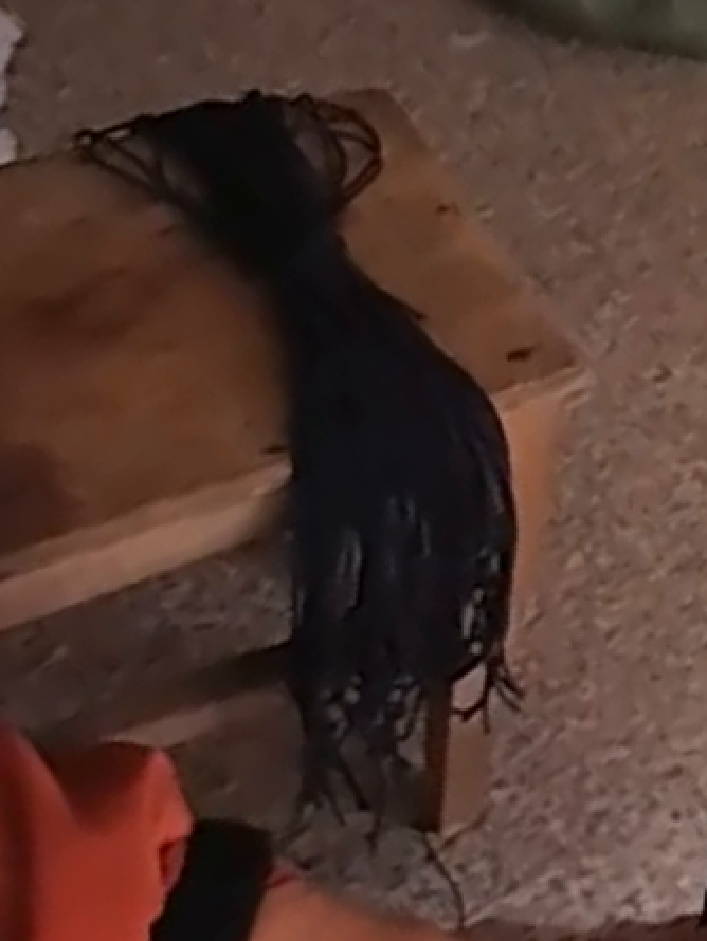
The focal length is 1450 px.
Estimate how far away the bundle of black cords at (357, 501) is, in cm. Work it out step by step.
Opposite edges: (138, 117), (381, 819)
True size ≈ 36.3 cm
Apparent size = √((381 - 138)² + (819 - 117)²) = 743 px
Depth = focal length × true size / apparent size = 1450 × 36.3 / 743 = 70.8 cm
